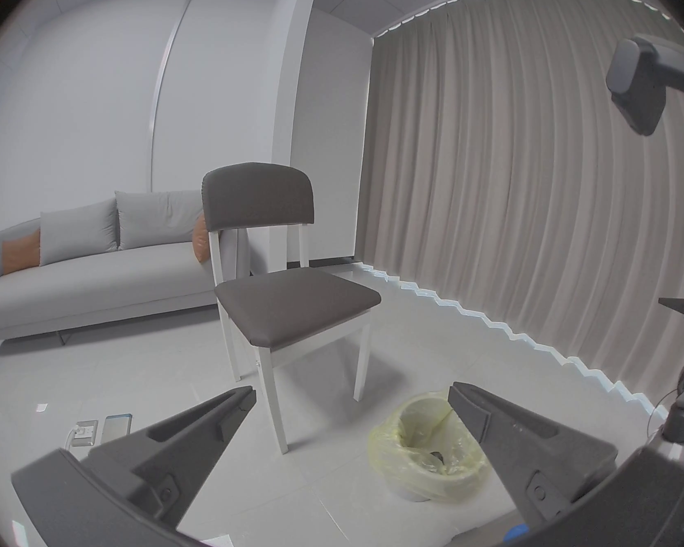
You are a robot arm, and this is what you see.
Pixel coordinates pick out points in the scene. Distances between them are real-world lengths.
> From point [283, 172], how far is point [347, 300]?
48.7cm
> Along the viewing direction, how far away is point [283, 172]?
67.5cm
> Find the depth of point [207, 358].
84.5cm
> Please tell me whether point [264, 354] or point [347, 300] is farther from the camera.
Point [347, 300]
